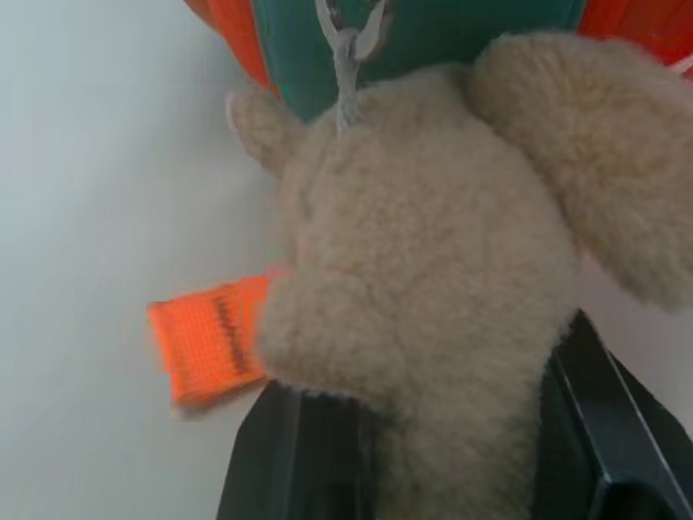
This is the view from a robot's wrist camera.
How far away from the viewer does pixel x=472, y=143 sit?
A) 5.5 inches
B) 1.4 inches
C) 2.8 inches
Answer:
C
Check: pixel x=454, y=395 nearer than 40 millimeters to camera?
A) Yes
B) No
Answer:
B
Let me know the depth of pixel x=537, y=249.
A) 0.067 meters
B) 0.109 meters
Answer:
A
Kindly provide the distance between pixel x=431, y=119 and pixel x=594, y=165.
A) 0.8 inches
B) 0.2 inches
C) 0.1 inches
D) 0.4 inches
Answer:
A
